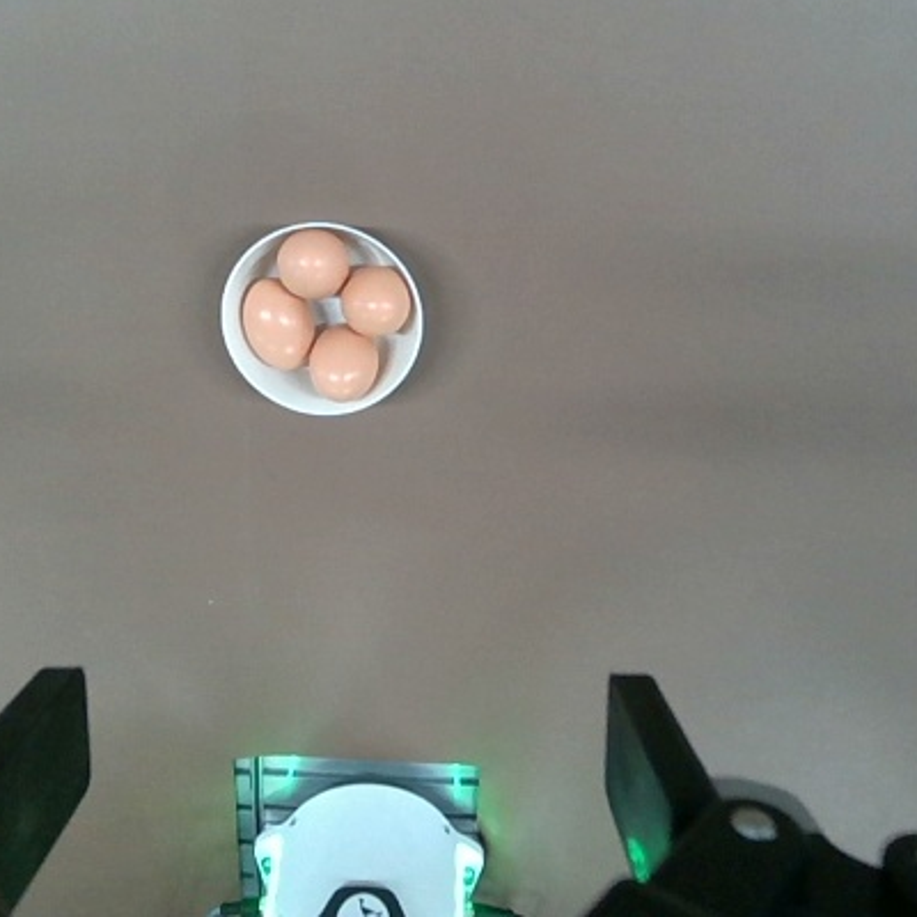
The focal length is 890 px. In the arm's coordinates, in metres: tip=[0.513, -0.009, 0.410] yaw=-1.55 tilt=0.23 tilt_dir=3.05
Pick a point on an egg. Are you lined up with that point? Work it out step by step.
Egg: at (278, 322)
Where the gripper would land: (405, 243)
Error right in the image ≈ -0.074 m
Error up in the image ≈ -0.037 m
Image right, in the arm's axes = (cos(yaw), sin(yaw)) = (cos(-1.55), sin(-1.55)) = (0.021, -1.000)
Image up, in the arm's axes = (-sin(yaw), cos(yaw)) = (1.000, 0.021)
Move = error right * image right + error up * image up = -0.074 * (0.021, -1.000) + (-0.037) * (1.000, 0.021) = (-0.039, 0.073) m
New position = tip + move = (0.513, -0.009) + (-0.039, 0.073) = (0.474, 0.064) m
Length of the move = sqrt((-0.039)^2 + 0.073^2) = 0.083 m
Lined up (within 0.02 m)? 0.083 >= 0.02, so no
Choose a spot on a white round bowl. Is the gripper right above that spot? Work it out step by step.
White round bowl: at (287, 388)
Where the gripper would land: (405, 243)
Error right in the image ≈ -0.073 m
Error up in the image ≈ -0.083 m
Image right, in the arm's axes = (cos(yaw), sin(yaw)) = (cos(-1.55), sin(-1.55)) = (0.021, -1.000)
Image up, in the arm's axes = (-sin(yaw), cos(yaw)) = (1.000, 0.021)
Move = error right * image right + error up * image up = -0.073 * (0.021, -1.000) + (-0.083) * (1.000, 0.021) = (-0.085, 0.071) m
New position = tip + move = (0.513, -0.009) + (-0.085, 0.071) = (0.428, 0.062) m
Length of the move = sqrt((-0.085)^2 + 0.071^2) = 0.111 m
Lined up (within 0.02 m)? 0.111 >= 0.02, so no
